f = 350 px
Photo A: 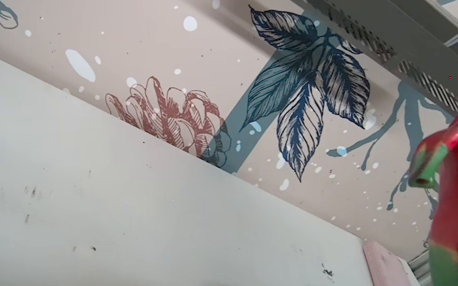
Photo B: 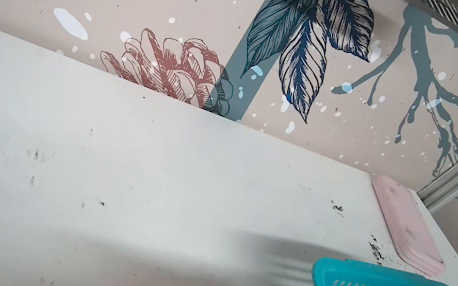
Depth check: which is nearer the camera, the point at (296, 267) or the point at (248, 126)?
the point at (296, 267)
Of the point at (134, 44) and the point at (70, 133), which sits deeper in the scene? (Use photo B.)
the point at (134, 44)
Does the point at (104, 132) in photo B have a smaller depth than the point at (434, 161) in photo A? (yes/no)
no
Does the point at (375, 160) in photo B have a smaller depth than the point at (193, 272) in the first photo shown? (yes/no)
no
